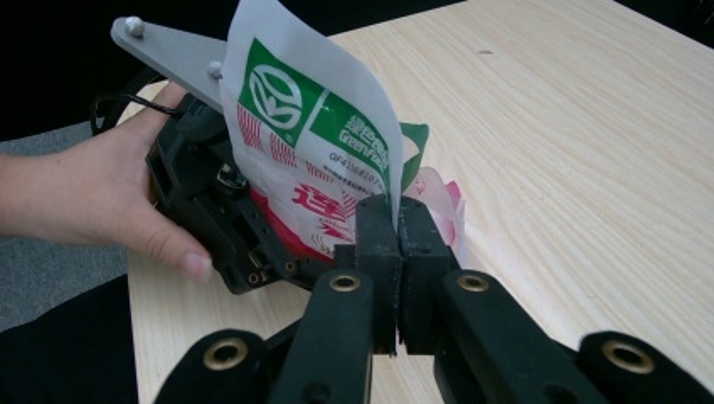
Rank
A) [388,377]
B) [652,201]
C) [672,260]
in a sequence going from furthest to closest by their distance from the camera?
[652,201] → [672,260] → [388,377]

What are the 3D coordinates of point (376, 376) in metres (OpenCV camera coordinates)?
(0.011, 0.098, 0.204)

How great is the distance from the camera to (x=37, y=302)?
88.4 cm

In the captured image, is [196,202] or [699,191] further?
[699,191]

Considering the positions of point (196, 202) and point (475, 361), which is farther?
point (196, 202)

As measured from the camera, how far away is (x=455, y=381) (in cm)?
7.3

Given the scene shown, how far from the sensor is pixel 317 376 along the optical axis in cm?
5.3

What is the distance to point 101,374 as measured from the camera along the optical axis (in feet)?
1.029

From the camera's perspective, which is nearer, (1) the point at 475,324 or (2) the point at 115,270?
(1) the point at 475,324

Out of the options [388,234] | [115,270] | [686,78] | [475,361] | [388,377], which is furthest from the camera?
[115,270]

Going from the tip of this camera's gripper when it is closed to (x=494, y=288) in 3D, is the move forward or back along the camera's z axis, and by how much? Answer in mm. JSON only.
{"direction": "back", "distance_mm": 39}

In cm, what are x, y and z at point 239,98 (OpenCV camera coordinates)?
(-4.2, -3.7, 13.2)

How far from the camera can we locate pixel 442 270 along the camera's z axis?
8.2cm

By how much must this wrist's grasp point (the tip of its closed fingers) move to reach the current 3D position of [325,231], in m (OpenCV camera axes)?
(-0.022, 0.007, 0.048)

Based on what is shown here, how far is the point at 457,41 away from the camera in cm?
41.3

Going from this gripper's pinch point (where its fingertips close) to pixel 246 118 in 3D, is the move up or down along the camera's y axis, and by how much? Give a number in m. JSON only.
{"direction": "up", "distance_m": 0.038}

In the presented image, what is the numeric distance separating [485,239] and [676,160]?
0.610ft

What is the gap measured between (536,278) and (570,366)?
0.205 m

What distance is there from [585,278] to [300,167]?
0.205 meters

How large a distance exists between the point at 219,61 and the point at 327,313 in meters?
0.133

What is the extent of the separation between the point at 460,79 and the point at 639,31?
23.8cm

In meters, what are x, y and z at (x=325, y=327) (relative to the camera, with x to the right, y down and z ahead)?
(-0.005, 0.022, 0.063)

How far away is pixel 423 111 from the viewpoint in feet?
1.116

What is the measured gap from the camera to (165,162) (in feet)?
0.575

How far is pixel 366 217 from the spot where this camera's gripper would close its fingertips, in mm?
10

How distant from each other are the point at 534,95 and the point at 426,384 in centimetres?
28.6

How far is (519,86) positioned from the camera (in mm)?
361
